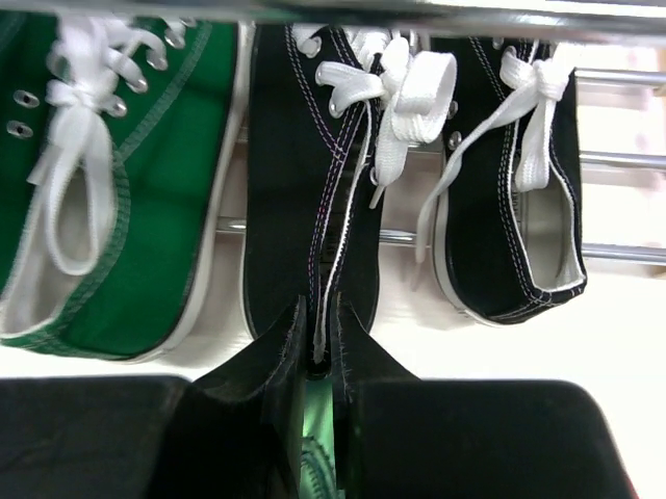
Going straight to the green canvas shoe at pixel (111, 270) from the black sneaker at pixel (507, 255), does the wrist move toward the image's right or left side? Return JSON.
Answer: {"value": "left"}
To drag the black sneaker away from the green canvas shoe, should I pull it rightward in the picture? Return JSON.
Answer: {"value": "yes"}
